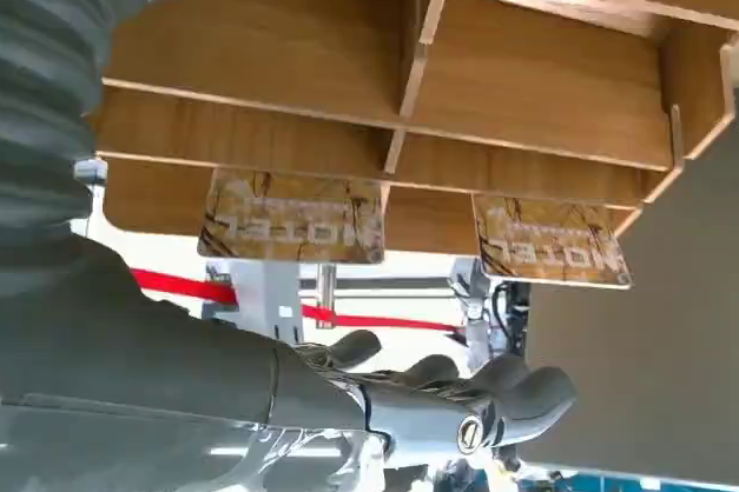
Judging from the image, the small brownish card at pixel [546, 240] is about 5.4 centimetres long.
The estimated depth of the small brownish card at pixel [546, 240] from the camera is 18.8 centimetres.
